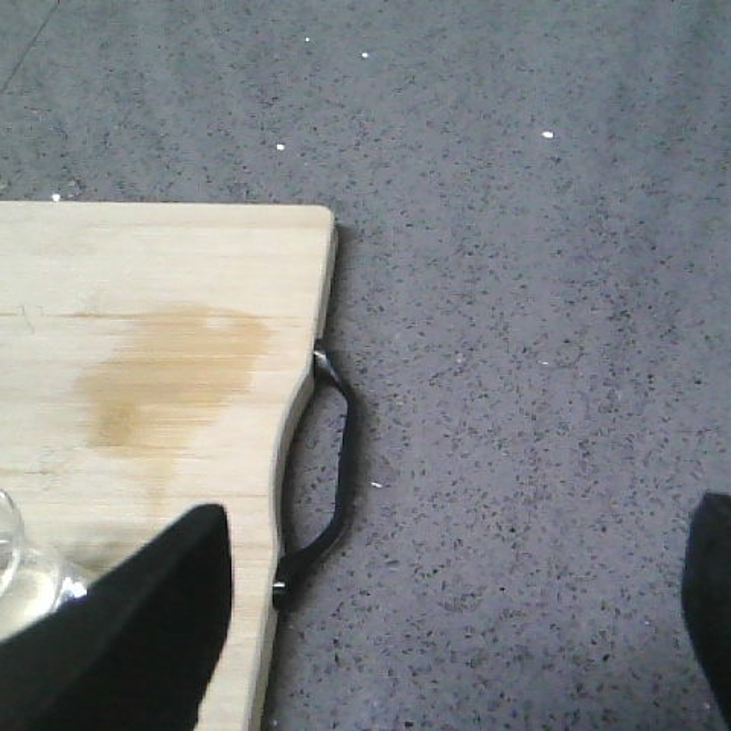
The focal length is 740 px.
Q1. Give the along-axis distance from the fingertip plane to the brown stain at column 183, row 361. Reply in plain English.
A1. The along-axis distance from the fingertips to the brown stain at column 183, row 361 works out to 19.5 centimeters.

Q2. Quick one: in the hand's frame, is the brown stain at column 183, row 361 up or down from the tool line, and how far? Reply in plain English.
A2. The gripper's vertical error to the brown stain at column 183, row 361, expressed in its own frame, is 4.4 centimeters down.

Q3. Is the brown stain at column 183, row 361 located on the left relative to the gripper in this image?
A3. yes

